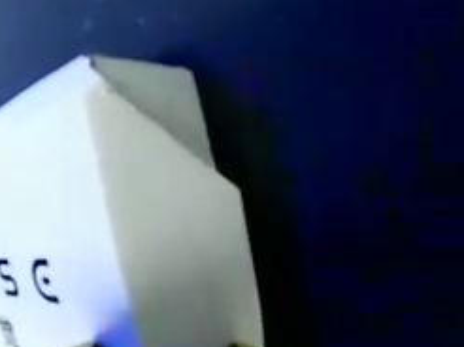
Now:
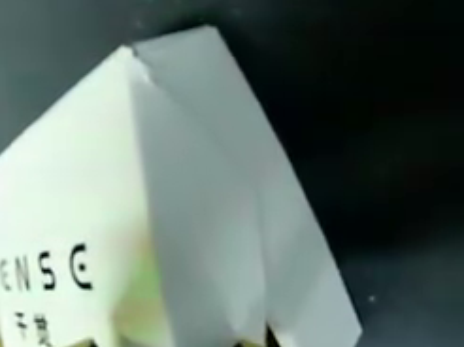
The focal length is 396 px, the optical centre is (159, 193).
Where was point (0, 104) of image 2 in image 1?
out of view
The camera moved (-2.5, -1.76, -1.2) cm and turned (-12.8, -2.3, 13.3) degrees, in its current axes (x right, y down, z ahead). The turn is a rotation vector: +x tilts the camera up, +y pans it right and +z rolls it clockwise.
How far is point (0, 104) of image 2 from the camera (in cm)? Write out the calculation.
In image 1: out of view, so can't triangulate
Depth ≈ 23.4 cm
